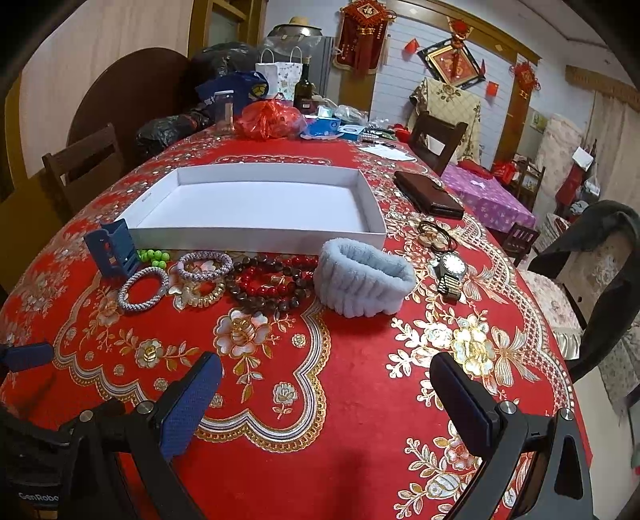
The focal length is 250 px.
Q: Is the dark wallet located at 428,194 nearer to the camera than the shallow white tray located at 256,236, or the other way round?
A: shallow white tray
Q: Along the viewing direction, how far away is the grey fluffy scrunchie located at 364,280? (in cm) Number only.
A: 17.8
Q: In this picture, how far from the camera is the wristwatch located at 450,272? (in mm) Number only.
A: 245
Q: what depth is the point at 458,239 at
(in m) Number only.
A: 0.323
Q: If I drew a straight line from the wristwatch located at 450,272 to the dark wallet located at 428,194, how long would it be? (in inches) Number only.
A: 8.1
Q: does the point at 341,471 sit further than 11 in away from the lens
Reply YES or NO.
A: NO
